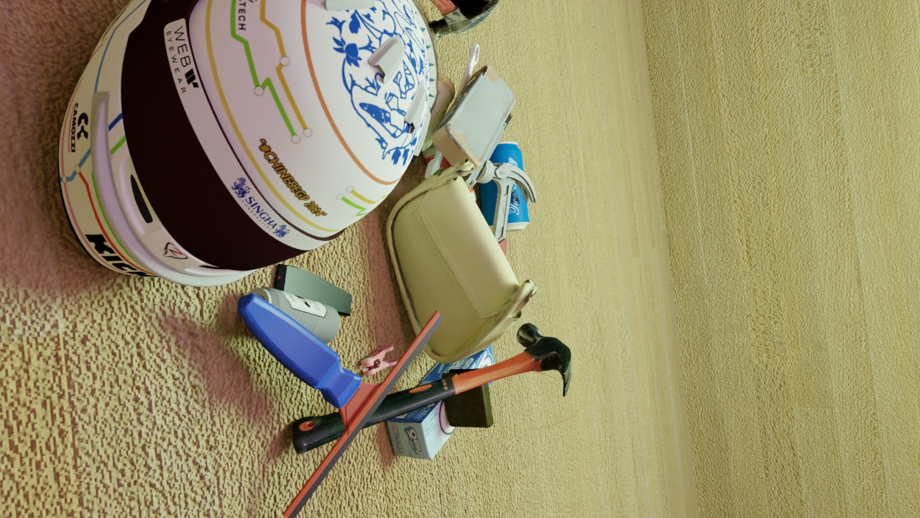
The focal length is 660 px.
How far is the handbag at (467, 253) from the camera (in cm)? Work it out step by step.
Opposite edges: (412, 188), (492, 342)
Physical size parallel to the image plane ≈ 22.7 cm
Size in pixels = √((492 - 412)² + (342 - 188)²) = 174 px
Distance from the camera = focal length × physical size / size in pixels = 660 × 22.7 / 174 = 86.1 cm
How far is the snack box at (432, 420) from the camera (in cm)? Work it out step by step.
Opposite edges: (489, 345), (397, 455)
Physical size parallel to the image plane ≈ 19.9 cm
Size in pixels = √((489 - 397)² + (455 - 345)²) = 143 px
Distance from the camera = focal length × physical size / size in pixels = 660 × 19.9 / 143 = 91.8 cm
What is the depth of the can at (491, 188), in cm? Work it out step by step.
Opposite edges: (500, 143), (509, 231)
Physical size parallel to the image plane ≈ 15.0 cm
Size in pixels = √((509 - 500)² + (231 - 143)²) = 88 px
Distance from the camera = focal length × physical size / size in pixels = 660 × 15.0 / 88 = 112.5 cm
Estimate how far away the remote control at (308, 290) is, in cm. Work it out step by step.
Opposite edges: (275, 273), (351, 304)
Physical size parallel to the image plane ≈ 9.1 cm
Size in pixels = √((351 - 275)² + (304 - 273)²) = 82 px
Distance from the camera = focal length × physical size / size in pixels = 660 × 9.1 / 82 = 73.2 cm
